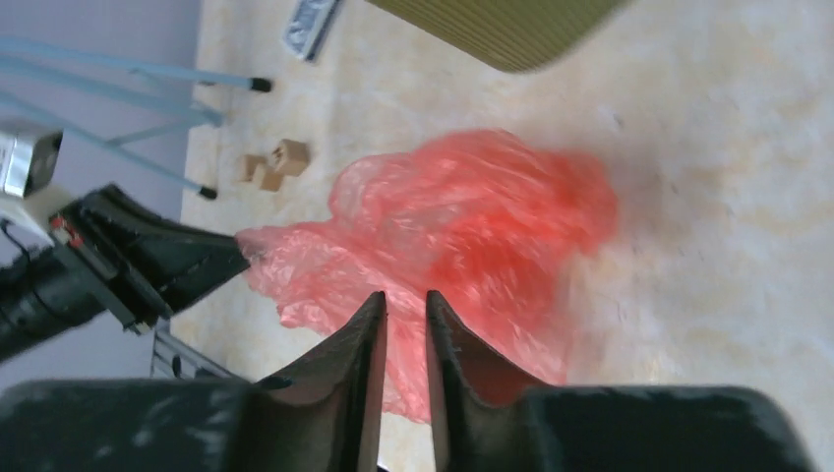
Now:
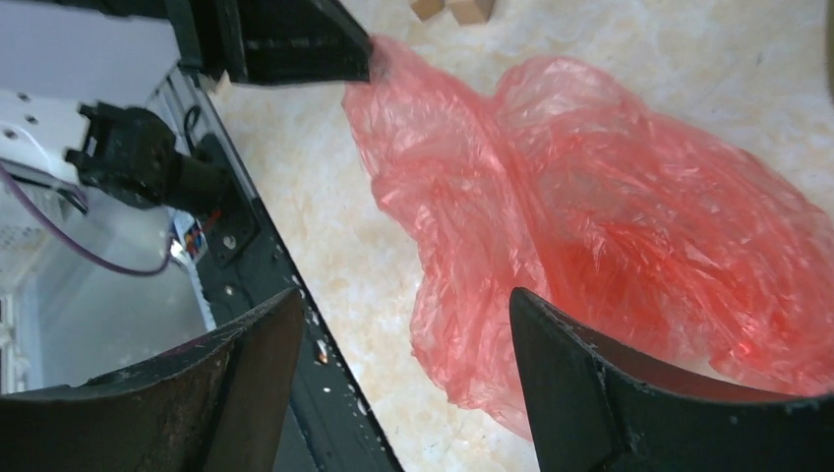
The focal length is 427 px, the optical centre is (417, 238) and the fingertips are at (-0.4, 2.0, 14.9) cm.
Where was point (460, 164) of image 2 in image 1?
[321, 266]
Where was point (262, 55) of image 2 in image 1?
[174, 291]
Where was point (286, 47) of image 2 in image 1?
[185, 277]
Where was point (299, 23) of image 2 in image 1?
[187, 258]
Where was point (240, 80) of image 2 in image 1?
[168, 314]
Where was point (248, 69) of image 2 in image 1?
[170, 305]
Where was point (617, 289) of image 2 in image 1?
[474, 268]
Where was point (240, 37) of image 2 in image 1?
[153, 289]
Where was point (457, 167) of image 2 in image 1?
[320, 268]
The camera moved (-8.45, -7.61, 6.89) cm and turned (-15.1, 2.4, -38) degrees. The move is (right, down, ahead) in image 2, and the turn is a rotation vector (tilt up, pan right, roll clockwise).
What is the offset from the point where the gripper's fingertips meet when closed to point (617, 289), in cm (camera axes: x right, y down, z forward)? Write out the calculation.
Same point in image 1: (474, 268)
Lens distortion: small
With the camera's turn undone = (474, 268) rotated by (15.1, -2.4, 38) degrees = (463, 186)
Shift in x = 463 - 617 = -154 px
Pixels from centre = 463 - 417 = 46 px
Depth = (focal length · move right - pixels from centre · move ahead) / shift = (427 · (-8.45) - 46 · 6.89) / (-154) = (-3608.15 - 316.94) / (-154) = -3925.09 / (-154) = 25.5 cm
Right of the camera = (x - centre x) · depth / focal length = (617 - 417) · 25.5 / 427 = 11.9 cm
Down from the camera = (y - centre y) · depth / focal length = (289 - 238) · 25.5 / 427 = 3.0 cm
From the fingertips = (right, down, depth) - fingertips = (11.9, 3.0, 25.5) - (-0.4, 2.0, 14.9) = (12.3, 1.0, 10.6) cm
Is that point where the fingertips would close? no
